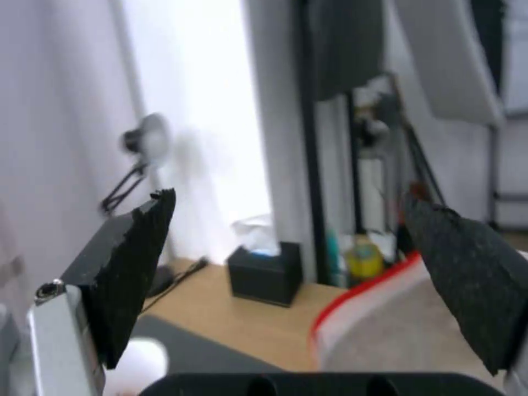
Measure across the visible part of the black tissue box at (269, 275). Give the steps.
True size ≈ 21.6 cm
Opposite edges: (230, 279), (301, 272)
Size in the image = √((301 − 230)² + (279 − 272)²) = 71 px
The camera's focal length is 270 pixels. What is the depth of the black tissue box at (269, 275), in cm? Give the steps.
Depth = focal length × true size ÷ size in the image = 270 × 21.6 ÷ 71 = 82.1 cm
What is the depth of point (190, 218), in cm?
105.8
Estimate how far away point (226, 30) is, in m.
0.756
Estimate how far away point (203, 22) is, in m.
0.792
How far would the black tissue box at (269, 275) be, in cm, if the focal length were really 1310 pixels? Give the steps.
Depth = focal length × true size ÷ size in the image = 1310 × 21.6 ÷ 71 = 398.5 cm
